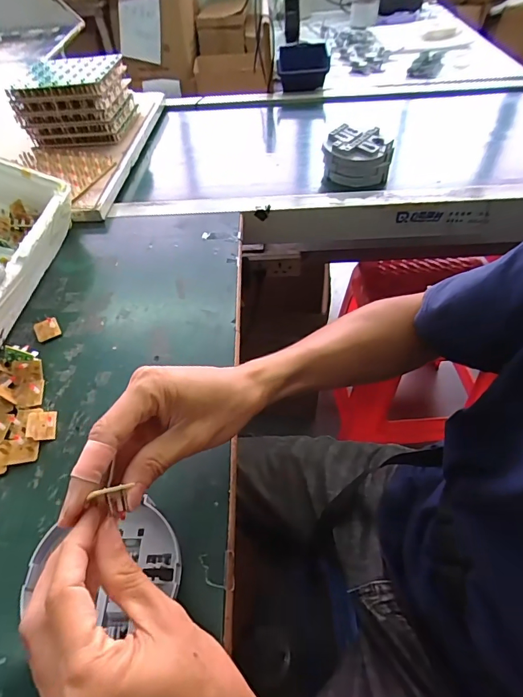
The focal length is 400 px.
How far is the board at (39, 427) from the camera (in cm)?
38.0
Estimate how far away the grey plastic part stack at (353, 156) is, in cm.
65.2
